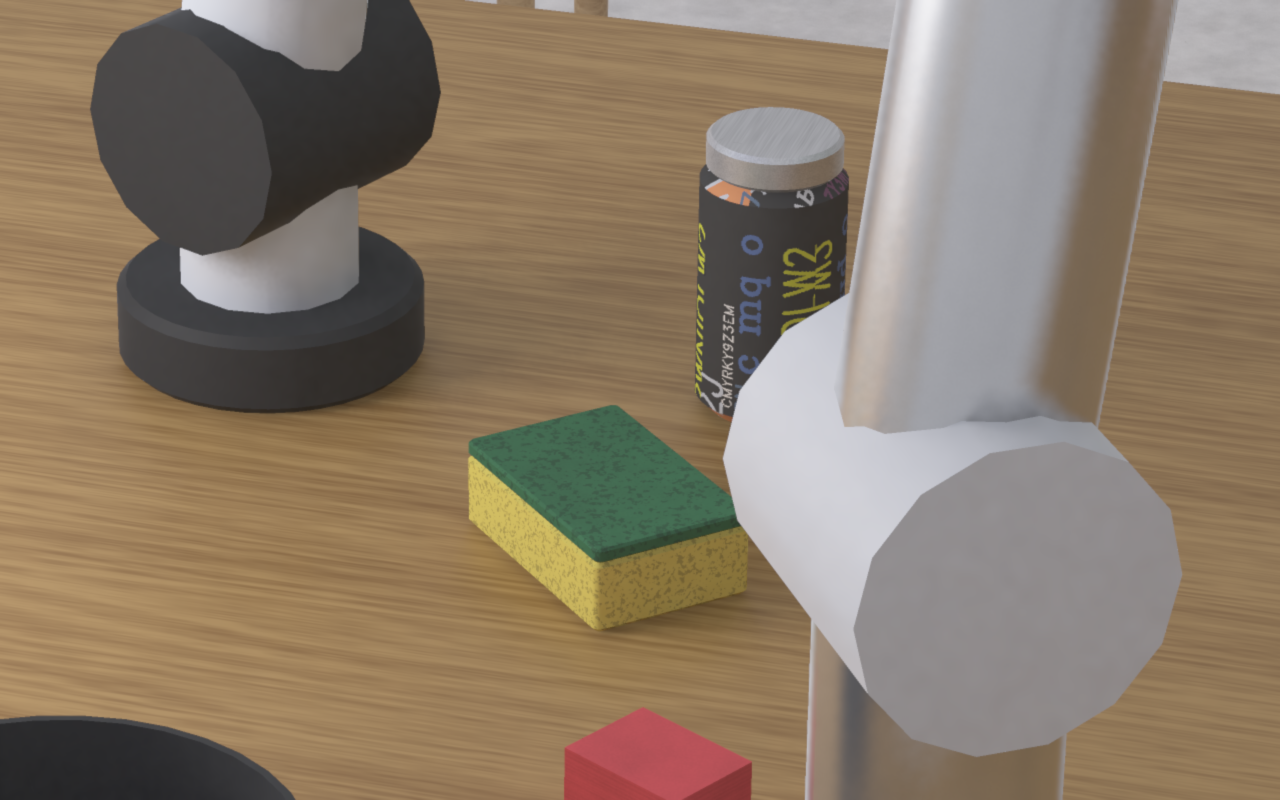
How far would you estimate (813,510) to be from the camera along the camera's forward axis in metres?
1.430

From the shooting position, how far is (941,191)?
138.2 cm

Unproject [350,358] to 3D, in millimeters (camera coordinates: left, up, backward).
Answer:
(120, 17, -1943)

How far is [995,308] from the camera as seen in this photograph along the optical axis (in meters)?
1.390

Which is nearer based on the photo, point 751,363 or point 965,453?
point 965,453

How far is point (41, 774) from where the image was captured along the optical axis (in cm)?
154.5

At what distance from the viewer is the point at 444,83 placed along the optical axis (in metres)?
2.263

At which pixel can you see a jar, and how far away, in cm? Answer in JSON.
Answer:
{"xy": [765, 240], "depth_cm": 189.6}

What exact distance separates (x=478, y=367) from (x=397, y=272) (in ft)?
0.173

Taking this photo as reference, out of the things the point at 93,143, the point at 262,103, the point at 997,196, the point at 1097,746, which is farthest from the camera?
the point at 93,143

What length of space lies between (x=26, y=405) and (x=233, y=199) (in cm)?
13.1

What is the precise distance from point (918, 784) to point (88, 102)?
0.889m

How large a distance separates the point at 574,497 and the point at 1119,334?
0.326 meters

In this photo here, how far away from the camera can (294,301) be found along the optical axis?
1.952 meters

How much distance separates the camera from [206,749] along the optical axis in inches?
60.04

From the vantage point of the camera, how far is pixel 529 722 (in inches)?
67.95

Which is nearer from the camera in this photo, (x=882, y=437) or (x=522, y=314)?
(x=882, y=437)

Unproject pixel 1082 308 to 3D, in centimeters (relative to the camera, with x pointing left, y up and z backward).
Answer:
(-13.2, 2.7, -139.8)
